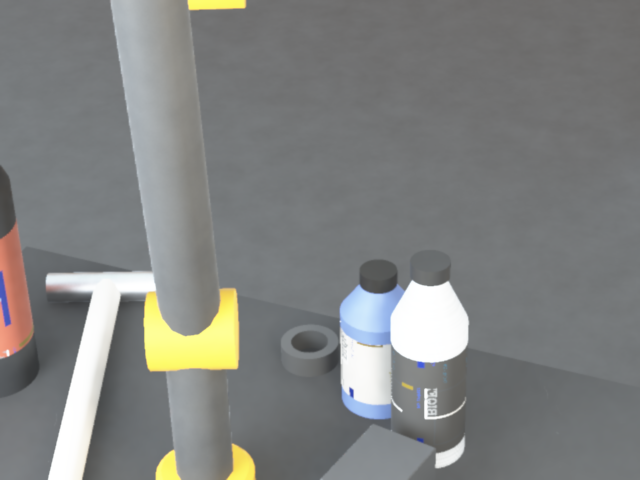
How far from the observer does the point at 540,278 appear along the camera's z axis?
2.594 meters

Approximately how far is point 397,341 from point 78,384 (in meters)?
0.283

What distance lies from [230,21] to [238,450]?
2463mm

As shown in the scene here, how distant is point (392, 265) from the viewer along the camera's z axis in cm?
119.9

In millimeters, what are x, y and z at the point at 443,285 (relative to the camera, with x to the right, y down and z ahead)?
(91, 34, 1114)

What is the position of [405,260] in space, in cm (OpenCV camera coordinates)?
(15.0, 3.6, 265.2)

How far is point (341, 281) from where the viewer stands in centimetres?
260.3

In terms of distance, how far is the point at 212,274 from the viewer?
1013 mm

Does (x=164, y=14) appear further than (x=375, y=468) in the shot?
No

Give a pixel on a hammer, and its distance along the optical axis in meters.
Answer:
(89, 354), 1.278 meters

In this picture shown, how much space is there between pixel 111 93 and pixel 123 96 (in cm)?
3.1

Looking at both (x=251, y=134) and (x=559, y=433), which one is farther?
(x=251, y=134)

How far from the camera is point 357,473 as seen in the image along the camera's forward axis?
3.631 feet

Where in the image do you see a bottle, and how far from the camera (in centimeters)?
(430,359), 112.6 centimeters

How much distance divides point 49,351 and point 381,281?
1.071 feet

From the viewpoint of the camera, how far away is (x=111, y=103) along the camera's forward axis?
10.454 ft

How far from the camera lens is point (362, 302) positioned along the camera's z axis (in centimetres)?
119.5

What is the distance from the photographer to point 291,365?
4.219ft

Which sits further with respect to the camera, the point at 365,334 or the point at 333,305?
the point at 333,305
